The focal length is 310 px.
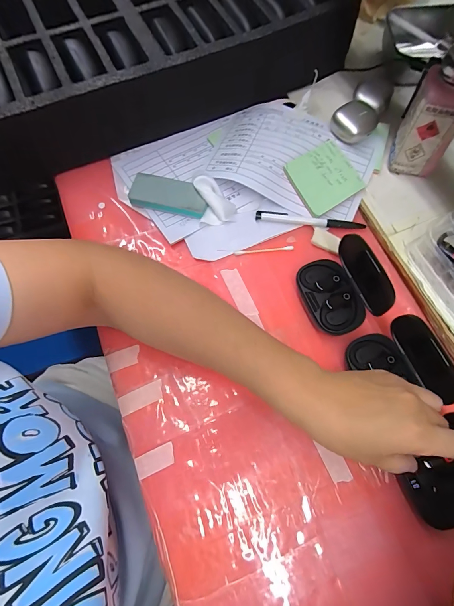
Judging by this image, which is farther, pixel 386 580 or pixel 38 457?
pixel 386 580

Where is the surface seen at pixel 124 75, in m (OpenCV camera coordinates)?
(-0.112, -0.250, 0.372)

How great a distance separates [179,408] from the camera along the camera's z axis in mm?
313

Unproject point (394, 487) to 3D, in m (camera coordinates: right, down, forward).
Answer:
(0.161, 0.177, 0.281)

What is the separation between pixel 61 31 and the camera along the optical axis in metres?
0.408

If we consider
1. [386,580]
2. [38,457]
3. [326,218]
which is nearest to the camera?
[38,457]

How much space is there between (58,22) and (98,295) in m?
0.374

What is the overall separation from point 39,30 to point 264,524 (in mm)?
592

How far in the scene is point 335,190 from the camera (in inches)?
15.50

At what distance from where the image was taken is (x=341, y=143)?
0.407m

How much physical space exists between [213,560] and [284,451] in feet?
0.358

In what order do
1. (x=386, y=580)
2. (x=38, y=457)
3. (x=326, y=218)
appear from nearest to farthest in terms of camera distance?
(x=38, y=457) → (x=386, y=580) → (x=326, y=218)

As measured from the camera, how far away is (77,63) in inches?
15.21

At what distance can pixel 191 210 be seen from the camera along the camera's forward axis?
1.261 feet

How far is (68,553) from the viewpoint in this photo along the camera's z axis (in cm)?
19.6

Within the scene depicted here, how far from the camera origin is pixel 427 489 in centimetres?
26.3

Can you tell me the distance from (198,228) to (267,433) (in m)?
0.245

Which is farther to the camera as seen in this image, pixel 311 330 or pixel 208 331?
pixel 311 330

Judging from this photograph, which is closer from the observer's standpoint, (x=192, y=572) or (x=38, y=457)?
(x=38, y=457)

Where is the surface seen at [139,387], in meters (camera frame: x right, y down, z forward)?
(-0.087, 0.087, 0.321)

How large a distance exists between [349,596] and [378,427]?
6.47 inches

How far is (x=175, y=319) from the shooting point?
0.260 metres

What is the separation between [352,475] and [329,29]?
1.762ft
